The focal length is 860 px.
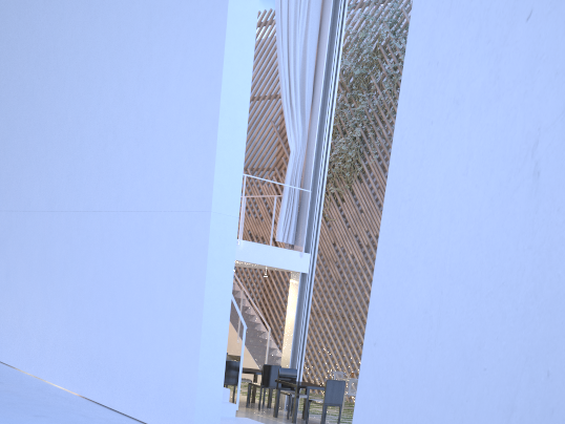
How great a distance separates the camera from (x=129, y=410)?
6.52 meters

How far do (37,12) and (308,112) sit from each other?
2293mm

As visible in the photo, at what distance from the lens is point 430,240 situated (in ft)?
3.57

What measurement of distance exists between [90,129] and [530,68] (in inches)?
265

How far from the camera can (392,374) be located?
110 centimetres

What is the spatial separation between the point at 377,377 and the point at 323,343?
964 centimetres

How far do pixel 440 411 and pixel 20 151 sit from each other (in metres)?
8.29

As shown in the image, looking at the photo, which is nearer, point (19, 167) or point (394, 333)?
point (394, 333)

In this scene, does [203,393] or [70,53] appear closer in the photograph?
[203,393]

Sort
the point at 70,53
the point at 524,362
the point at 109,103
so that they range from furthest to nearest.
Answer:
the point at 70,53 > the point at 109,103 > the point at 524,362

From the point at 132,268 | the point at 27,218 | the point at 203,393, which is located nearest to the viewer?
the point at 203,393

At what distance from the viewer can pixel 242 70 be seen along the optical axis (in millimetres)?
5935

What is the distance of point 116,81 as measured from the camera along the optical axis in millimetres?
7182

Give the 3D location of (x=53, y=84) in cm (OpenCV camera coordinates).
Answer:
(-181, -89, 826)

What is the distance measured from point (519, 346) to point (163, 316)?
540 cm

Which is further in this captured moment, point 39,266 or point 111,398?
point 39,266

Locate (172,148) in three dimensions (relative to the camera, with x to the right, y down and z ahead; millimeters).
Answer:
(-688, -349, 6324)

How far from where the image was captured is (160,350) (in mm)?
6200

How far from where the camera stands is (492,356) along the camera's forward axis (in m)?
0.96

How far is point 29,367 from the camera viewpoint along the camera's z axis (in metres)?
8.43

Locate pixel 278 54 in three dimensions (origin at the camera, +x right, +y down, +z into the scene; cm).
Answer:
(-1, -116, 844)

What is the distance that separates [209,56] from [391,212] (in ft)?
16.3

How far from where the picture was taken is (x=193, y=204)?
600cm
